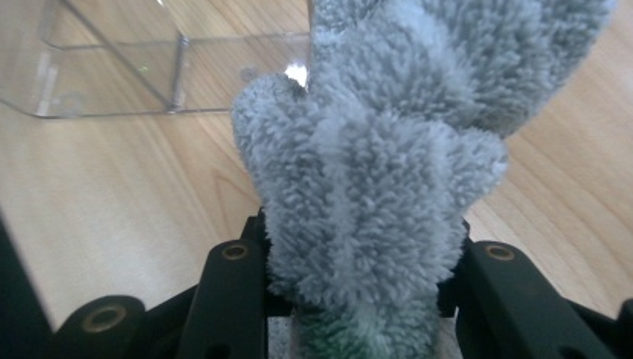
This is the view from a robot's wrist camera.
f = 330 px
the point at [144, 133]/the point at [493, 84] farther from lens - The point at [144, 133]
dist the point at [629, 200] to the point at [122, 63] - 27 cm
viewer distance to the point at [301, 142] - 7 cm
est. distance the point at [154, 335] to the point at [493, 84] - 8 cm
sensor-to-point at [429, 316] distance - 7 cm
